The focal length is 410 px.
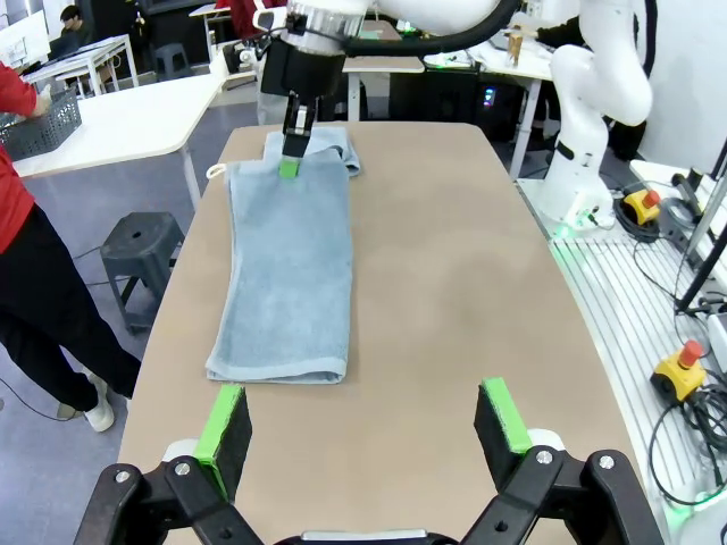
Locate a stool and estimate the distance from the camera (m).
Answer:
(142, 245), 1.311 m

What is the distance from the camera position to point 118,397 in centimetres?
136.0

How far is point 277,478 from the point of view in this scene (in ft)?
1.25

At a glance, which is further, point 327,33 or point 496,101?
point 496,101

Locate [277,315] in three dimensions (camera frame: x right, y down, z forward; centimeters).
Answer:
(-10.9, 4.5, 53.1)

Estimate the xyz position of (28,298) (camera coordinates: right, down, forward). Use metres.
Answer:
(-0.738, 0.039, 0.705)

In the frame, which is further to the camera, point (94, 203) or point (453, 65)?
point (94, 203)

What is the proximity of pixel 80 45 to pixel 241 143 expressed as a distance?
3.94 meters

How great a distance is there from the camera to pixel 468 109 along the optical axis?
1.89 meters

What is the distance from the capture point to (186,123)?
0.98 m

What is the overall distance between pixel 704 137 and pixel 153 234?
331.9 centimetres

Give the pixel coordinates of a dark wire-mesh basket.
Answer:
(43, 122)

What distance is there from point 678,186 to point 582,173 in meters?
0.44

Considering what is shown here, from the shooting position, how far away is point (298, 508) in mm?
362

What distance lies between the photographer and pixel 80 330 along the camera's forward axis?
88.8 cm

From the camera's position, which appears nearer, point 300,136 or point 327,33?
point 327,33

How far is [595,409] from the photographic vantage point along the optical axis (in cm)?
43.1

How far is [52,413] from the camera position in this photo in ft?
4.17

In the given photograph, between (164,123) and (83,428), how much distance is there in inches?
45.33
